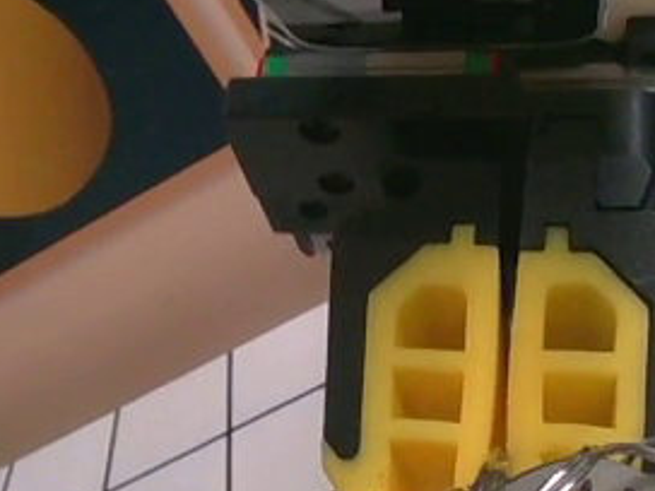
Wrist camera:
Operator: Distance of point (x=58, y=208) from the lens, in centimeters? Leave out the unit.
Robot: 73.6
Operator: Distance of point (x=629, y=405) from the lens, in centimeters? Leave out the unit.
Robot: 13.5
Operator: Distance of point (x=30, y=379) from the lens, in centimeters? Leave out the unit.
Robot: 80.4
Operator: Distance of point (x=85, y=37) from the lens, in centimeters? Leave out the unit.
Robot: 67.7
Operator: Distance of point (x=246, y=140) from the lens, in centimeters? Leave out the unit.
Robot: 16.3
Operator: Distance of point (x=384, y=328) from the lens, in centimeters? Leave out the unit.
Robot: 14.6
